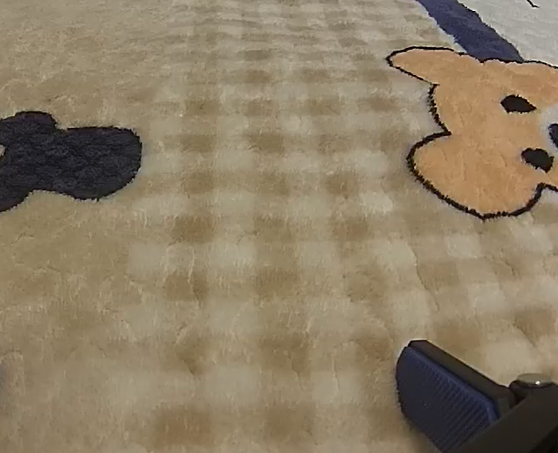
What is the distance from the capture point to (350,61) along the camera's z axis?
268 millimetres

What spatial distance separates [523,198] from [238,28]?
0.163 meters

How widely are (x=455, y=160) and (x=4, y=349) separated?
16.0 centimetres

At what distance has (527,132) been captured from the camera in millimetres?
235

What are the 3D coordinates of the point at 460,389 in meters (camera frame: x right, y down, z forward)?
(0.033, 0.029, 0.107)

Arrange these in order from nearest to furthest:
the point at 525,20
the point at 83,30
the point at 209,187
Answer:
the point at 209,187, the point at 83,30, the point at 525,20

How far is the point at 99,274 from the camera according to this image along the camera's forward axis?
16.3 cm

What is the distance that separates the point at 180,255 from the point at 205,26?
0.161 metres

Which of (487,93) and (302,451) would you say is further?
(487,93)

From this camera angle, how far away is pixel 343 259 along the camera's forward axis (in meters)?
0.176

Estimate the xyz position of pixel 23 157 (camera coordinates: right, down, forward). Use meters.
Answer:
(-0.086, -0.023, 0.199)

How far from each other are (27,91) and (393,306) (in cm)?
16.5

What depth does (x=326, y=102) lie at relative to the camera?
0.787 feet

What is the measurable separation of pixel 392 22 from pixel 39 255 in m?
0.239

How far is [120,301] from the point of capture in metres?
0.156

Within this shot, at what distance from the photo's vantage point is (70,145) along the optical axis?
8.16 inches

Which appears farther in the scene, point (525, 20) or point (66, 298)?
point (525, 20)

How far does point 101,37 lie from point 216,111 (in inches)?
3.45

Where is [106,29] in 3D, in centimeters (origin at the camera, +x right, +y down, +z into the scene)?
(-8.3, -9.6, 28.6)

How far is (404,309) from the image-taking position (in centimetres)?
16.4

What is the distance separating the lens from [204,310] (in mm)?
157

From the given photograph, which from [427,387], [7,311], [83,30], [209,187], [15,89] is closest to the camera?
[427,387]

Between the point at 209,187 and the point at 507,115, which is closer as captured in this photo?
the point at 209,187
